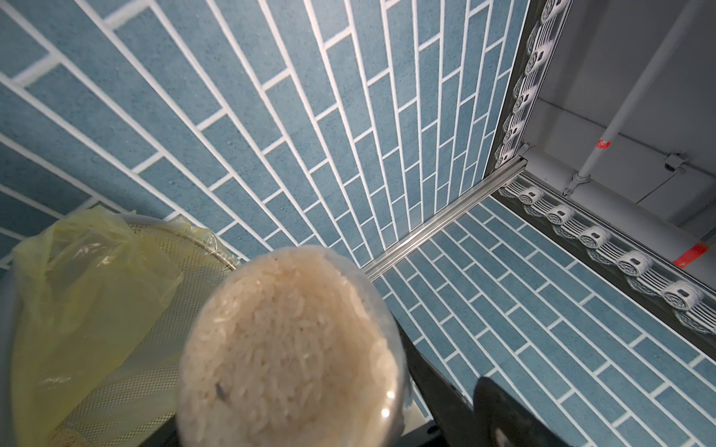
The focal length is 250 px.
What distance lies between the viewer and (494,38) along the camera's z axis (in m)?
0.40

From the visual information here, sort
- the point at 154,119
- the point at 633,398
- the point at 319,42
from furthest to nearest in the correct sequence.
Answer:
the point at 633,398
the point at 319,42
the point at 154,119

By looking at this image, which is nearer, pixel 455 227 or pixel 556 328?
pixel 556 328

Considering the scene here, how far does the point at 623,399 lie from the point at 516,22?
63.7cm

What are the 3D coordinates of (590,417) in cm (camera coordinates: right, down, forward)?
(43.5, 29.9, 45.0)

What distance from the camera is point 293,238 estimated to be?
47.0 centimetres

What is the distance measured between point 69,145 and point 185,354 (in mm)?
291

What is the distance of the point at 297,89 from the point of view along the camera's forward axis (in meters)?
0.30

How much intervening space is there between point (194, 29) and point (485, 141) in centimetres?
58.8

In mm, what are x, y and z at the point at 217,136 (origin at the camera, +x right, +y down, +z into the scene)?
(-154, -112, 292)

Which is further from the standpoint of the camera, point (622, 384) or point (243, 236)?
point (622, 384)

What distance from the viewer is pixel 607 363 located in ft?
1.56

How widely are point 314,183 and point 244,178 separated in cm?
11.0

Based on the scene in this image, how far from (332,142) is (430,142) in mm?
222

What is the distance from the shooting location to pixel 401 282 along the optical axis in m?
0.66

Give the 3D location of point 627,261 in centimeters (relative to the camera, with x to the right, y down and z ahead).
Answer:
(60.3, 4.3, 54.4)

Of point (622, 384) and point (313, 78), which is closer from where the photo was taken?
point (313, 78)

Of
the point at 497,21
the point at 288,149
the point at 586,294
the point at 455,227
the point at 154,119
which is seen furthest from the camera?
the point at 455,227

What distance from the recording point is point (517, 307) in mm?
563

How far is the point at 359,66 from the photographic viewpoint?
0.32 m

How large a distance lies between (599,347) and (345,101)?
640 millimetres

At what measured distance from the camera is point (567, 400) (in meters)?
0.47

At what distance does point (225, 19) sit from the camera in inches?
9.16
